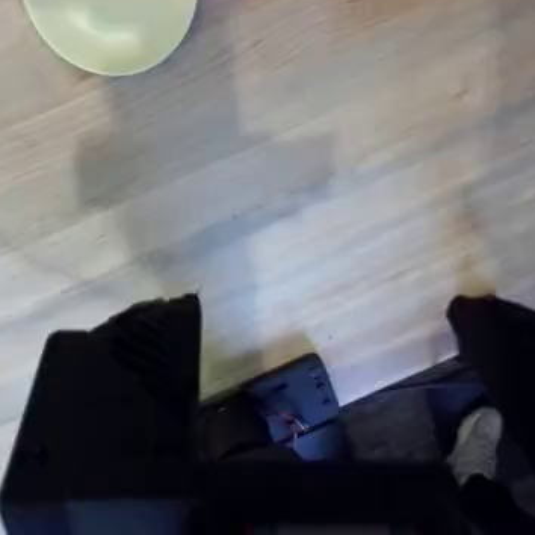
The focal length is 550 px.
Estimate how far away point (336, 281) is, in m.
0.479
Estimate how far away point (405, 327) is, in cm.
50.8
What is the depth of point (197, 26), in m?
0.387
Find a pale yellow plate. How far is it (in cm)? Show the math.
Pixel: (112, 30)
Endpoints: (41, 33), (185, 33)
Size in the image = 185 − 41 = 144 px
Real size ≈ 9.7 cm
Depth = focal length × real size / size in the image = 550 × 9.7 / 144 = 37.0 cm
